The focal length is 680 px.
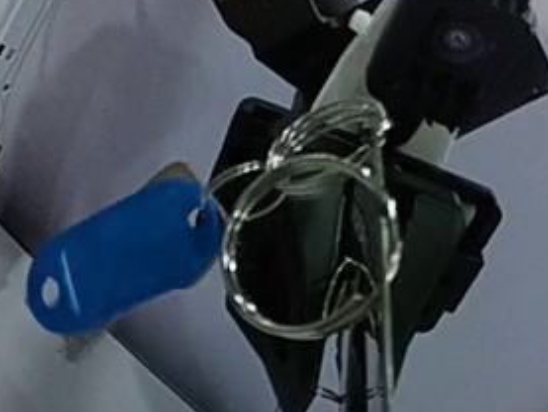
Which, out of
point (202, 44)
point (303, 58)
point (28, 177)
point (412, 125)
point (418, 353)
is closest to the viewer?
point (412, 125)

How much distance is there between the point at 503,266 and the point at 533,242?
46mm

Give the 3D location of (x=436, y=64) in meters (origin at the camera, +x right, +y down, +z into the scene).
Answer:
(0.046, -0.041, 0.188)

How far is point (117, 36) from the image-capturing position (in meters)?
0.669

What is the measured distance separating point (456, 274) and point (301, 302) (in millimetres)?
75

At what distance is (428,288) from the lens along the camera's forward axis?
23.7cm

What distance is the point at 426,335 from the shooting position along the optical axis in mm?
812

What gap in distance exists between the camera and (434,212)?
8.43 inches

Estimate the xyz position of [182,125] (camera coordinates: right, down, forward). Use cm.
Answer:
(-9.6, -8.3, 70.5)

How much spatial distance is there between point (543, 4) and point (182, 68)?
14.62 inches

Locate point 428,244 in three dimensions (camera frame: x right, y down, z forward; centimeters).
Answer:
(4.9, 1.2, 21.2)

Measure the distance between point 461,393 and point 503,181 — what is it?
0.308m

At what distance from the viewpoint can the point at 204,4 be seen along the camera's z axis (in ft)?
2.141

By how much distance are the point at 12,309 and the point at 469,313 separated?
52.7 cm

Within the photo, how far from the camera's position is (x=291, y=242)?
0.200m

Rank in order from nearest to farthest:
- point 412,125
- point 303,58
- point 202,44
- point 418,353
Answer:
point 412,125 < point 303,58 < point 202,44 < point 418,353

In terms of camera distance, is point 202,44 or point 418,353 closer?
point 202,44

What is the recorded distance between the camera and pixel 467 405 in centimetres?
86.4

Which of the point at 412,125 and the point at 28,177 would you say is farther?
the point at 28,177

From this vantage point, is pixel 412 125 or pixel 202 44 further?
pixel 202 44

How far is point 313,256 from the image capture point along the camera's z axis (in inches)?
7.68

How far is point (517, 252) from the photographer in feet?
2.495

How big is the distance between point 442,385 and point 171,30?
1.818 feet
